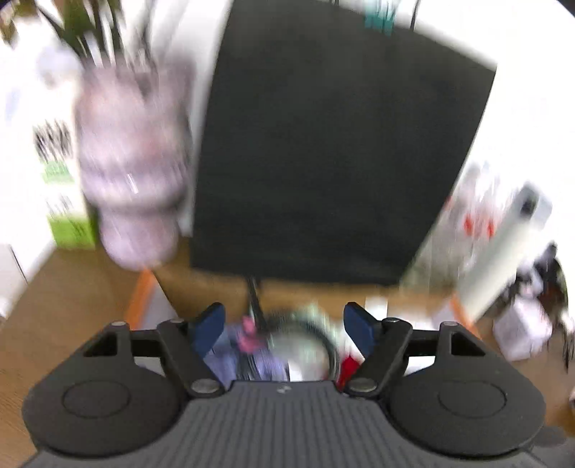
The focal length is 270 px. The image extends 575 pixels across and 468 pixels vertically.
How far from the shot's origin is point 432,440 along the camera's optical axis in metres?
0.036

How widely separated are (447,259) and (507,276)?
0.111 m

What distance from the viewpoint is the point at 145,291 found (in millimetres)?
195

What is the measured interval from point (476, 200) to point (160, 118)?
43.0 centimetres

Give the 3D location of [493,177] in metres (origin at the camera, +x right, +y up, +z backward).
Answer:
(0.328, 0.101, -0.321)

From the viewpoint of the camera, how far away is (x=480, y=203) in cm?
33.2

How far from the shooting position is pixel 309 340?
0.714 feet

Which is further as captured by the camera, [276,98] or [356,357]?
[356,357]

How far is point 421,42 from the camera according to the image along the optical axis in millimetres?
166

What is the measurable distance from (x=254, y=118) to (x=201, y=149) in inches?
2.18

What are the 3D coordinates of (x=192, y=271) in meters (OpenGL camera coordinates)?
(-0.110, -0.036, -0.302)

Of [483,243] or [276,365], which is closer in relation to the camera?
[276,365]

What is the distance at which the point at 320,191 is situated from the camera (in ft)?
0.825

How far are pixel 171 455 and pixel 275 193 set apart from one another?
234 mm

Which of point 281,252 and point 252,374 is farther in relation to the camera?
point 281,252

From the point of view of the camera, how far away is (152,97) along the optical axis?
188 mm

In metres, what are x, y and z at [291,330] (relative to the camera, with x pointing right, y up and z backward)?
(0.004, -0.076, -0.222)

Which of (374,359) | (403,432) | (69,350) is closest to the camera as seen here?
(403,432)

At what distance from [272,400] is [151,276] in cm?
19.2

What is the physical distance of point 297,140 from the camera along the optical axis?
22.3 cm

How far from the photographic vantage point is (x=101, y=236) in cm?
29.6

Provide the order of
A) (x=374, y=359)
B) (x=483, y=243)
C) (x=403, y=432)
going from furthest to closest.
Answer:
(x=483, y=243) → (x=374, y=359) → (x=403, y=432)

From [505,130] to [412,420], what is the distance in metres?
0.462
